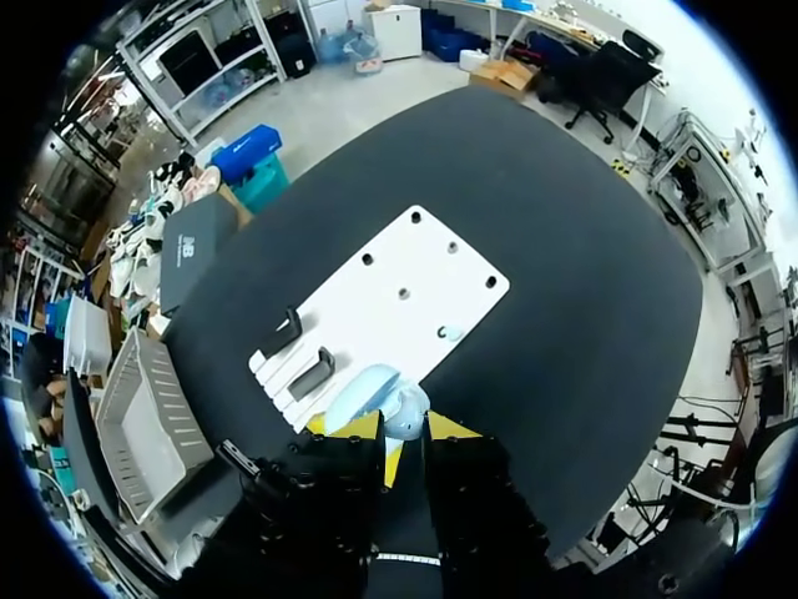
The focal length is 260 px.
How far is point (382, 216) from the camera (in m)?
0.328
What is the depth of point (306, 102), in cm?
157.1
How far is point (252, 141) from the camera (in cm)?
88.5
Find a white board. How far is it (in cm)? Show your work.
Position in the image: (417, 281)
Edge pixels: (328, 278), (423, 377)
Apparent size = sqrt((423 - 328)^2 + (377 - 278)^2) = 137 px
Actual size ≈ 15.9 cm
Distance = focal length * actual size / apparent size = 260 * 15.9 / 137 = 30.2 cm
